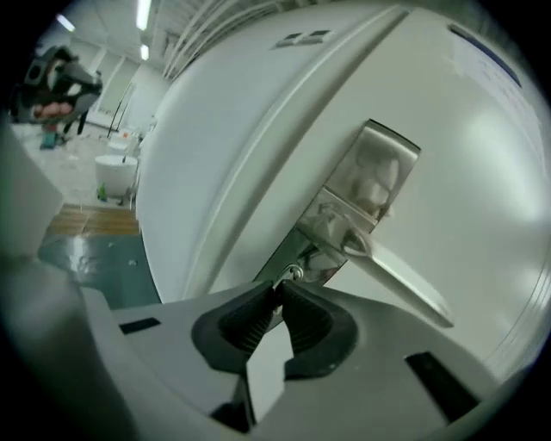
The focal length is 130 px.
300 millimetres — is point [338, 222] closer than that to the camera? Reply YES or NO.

YES.

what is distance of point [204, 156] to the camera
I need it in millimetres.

Approximately 324 millimetres.

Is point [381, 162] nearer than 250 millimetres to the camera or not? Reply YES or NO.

YES.

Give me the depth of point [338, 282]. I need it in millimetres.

Approximately 126 millimetres.

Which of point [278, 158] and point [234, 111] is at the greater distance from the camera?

Point [234, 111].

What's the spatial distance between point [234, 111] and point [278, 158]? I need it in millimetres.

Approximately 246 millimetres.

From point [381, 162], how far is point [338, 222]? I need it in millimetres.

Approximately 77 millimetres.

